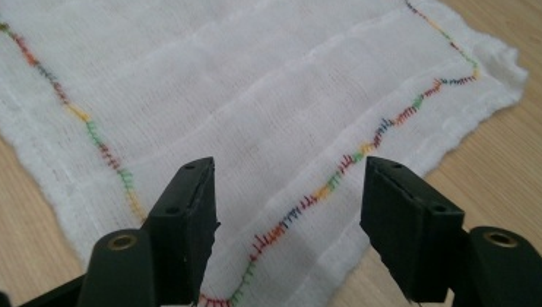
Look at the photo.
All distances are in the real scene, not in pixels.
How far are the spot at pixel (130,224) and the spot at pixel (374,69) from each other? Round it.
Just about 0.16m.
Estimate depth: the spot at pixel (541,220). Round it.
The spot at pixel (541,220) sits about 0.16m away.
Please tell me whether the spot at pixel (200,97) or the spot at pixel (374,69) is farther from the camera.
Probably the spot at pixel (374,69).
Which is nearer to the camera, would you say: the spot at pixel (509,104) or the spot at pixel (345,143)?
The spot at pixel (345,143) is nearer.
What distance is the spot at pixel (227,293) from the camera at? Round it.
The camera is 0.12m from the spot at pixel (227,293).
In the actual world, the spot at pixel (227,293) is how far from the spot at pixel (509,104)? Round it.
0.20m or so.
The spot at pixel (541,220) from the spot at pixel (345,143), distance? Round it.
Approximately 0.11m.
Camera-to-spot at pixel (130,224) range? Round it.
The spot at pixel (130,224) sits about 0.12m away.
